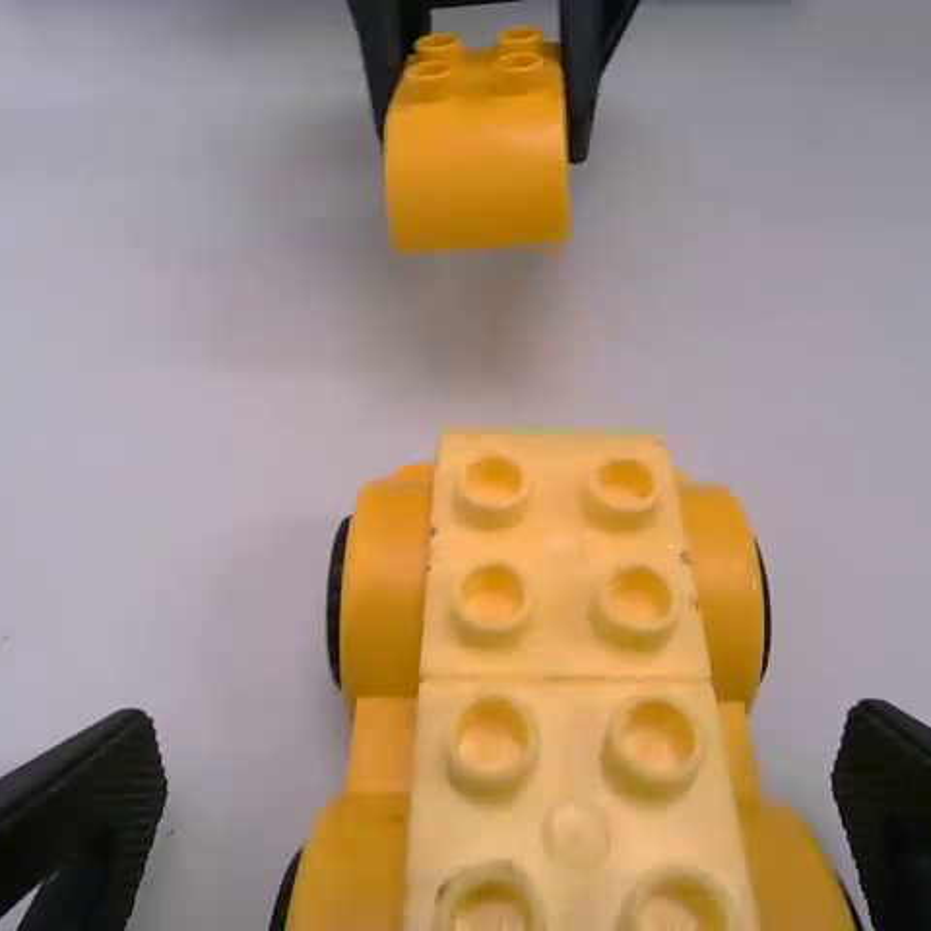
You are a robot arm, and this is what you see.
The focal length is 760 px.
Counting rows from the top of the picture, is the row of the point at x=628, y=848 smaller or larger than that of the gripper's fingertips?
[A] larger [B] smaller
A
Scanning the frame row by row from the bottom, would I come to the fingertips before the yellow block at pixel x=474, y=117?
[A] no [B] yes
B
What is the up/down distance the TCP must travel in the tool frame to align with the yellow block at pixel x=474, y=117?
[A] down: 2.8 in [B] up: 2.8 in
B
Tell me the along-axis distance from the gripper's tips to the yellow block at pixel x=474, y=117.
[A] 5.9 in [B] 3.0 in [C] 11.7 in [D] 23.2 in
B
